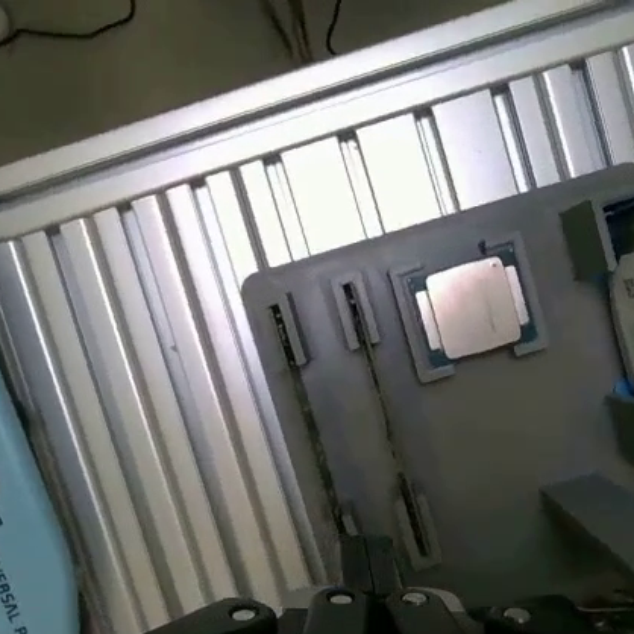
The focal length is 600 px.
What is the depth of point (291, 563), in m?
0.317
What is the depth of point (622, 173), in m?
0.291
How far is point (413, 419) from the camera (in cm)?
30.1
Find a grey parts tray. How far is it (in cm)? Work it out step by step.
Position in the image: (439, 461)
Edge pixels: (440, 220), (549, 589)
Size in the image = sqrt((549 - 440)^2 + (589 - 220)^2) = 385 px
Real size: about 19.6 cm
Distance from the camera = focal length * real size / size in the image = 600 * 19.6 / 385 = 30.5 cm
